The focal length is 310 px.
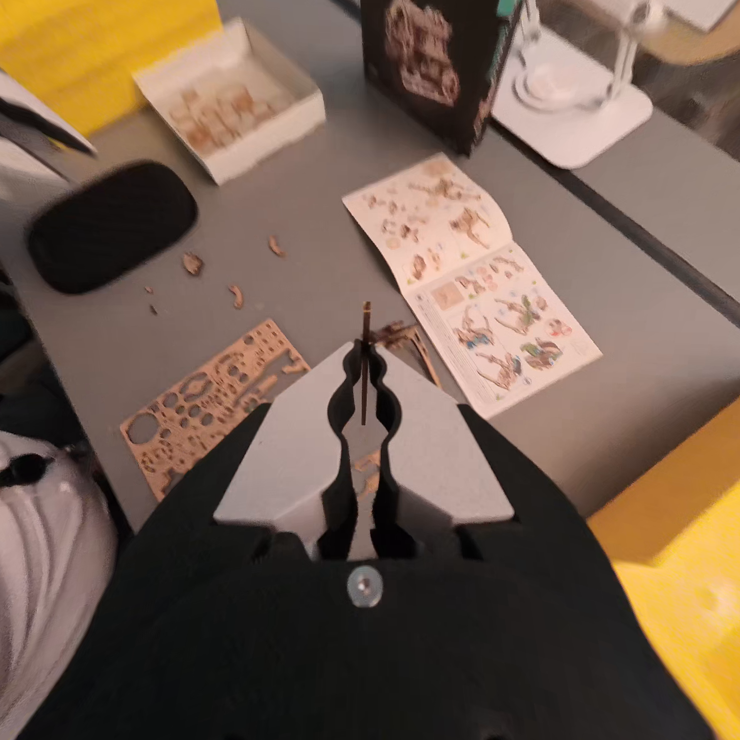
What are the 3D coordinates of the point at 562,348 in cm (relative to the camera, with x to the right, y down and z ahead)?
(19.3, -2.2, 31.1)

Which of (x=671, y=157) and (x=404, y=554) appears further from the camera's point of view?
(x=671, y=157)

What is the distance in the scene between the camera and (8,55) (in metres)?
0.322

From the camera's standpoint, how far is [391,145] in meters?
0.393

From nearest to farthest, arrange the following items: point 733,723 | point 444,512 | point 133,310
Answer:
1. point 444,512
2. point 733,723
3. point 133,310

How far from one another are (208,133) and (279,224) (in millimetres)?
179

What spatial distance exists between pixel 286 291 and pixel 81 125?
0.365 meters

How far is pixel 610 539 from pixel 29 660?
0.520m

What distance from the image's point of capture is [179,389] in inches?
12.27

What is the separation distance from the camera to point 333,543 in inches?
10.67

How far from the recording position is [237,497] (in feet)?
0.224

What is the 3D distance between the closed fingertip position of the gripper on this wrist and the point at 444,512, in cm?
10.0

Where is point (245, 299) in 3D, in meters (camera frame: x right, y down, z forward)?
(-0.136, -0.078, 0.341)

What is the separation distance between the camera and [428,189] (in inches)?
14.22

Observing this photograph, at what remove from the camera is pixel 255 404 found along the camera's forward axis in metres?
0.306

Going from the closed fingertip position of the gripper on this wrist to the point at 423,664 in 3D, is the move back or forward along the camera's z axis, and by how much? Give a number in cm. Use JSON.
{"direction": "back", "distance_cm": 11.1}

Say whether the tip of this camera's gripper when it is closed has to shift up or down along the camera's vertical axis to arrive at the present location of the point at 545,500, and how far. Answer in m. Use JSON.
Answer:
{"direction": "down", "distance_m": 0.041}

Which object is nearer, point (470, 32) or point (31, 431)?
point (470, 32)

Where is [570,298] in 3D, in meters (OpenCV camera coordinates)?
(0.210, -0.075, 0.326)

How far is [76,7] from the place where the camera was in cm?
32.5

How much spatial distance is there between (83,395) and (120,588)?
0.362m

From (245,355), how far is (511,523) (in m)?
0.303

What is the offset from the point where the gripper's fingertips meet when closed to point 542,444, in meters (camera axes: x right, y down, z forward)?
(0.162, 0.083, 0.135)

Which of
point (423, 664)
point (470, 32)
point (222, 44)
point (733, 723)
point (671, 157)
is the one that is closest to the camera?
point (423, 664)

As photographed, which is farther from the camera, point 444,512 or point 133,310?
point 133,310

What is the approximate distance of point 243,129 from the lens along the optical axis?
0.407 metres

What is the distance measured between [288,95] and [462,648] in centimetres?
57.3
